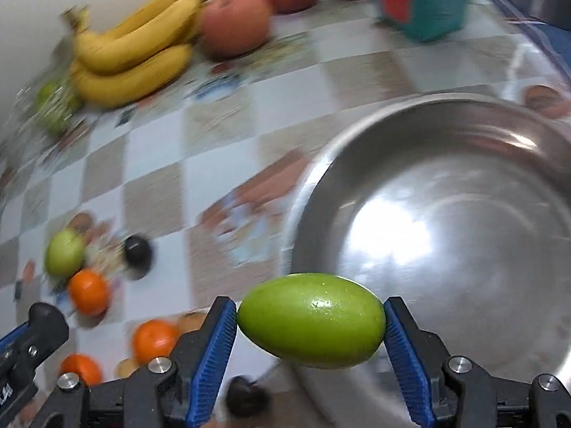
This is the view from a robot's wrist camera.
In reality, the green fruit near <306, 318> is 0.035 meters wide.
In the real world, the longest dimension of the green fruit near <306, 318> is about 0.052 meters.
